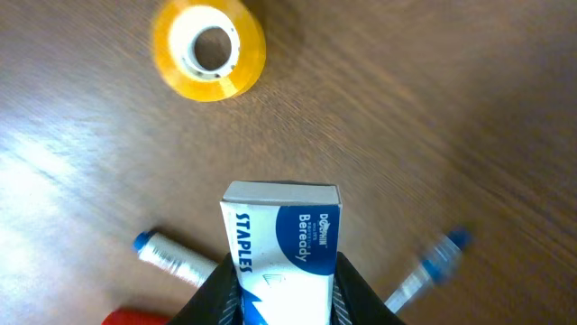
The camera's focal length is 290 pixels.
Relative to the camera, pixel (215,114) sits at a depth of 172 mm.
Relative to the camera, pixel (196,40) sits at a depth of 161 mm.
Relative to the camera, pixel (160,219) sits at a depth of 196 mm.
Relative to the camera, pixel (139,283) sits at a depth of 214 mm.
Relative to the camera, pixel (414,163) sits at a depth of 166 mm.
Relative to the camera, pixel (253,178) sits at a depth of 180 mm.
